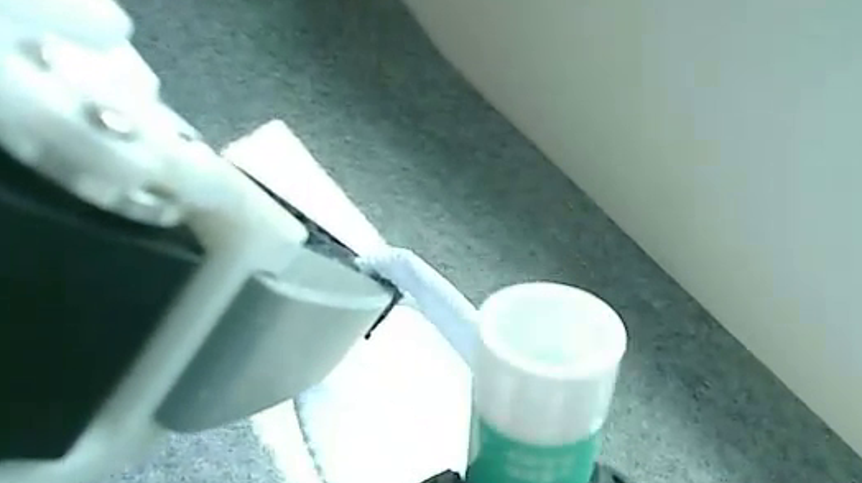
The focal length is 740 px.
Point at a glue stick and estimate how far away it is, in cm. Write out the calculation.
Pixel: (551, 340)
Edge pixels: (471, 448), (594, 459)
Span in pixels = sqrt((594 - 471)^2 + (459 - 448)^2) = 123 px
Real span: about 2.0 cm
Distance from the camera = focal length * real span / span in pixels = 740 * 2.0 / 123 = 12.0 cm
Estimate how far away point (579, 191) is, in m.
0.57
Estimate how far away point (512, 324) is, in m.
0.12
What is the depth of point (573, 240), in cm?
52.4
